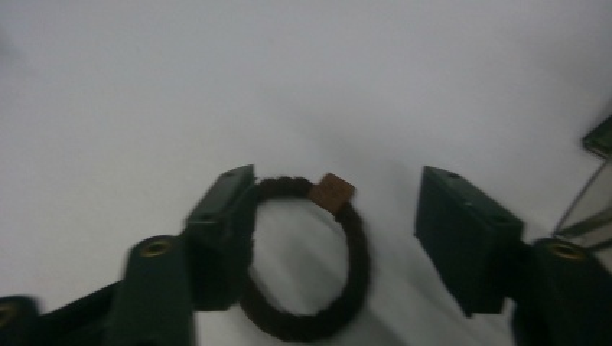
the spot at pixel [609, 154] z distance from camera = 13 centimetres
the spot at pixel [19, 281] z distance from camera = 13 centimetres
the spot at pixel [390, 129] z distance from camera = 15 centimetres
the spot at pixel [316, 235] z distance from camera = 13 centimetres
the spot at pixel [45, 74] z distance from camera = 19 centimetres
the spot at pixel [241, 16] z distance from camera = 20 centimetres
